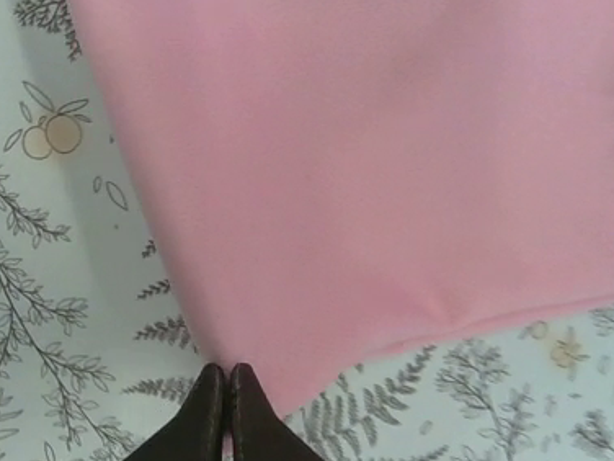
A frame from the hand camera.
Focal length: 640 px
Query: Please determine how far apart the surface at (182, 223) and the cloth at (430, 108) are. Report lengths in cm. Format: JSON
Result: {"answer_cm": 7.8}
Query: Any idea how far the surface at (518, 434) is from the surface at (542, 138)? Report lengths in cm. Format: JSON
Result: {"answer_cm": 10.2}
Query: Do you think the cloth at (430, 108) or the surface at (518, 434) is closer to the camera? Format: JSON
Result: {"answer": "cloth at (430, 108)"}
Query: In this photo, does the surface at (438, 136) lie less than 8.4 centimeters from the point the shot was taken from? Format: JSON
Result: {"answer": false}
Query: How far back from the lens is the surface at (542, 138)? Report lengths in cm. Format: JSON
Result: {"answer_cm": 20.2}
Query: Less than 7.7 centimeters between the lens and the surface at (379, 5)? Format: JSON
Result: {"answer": false}
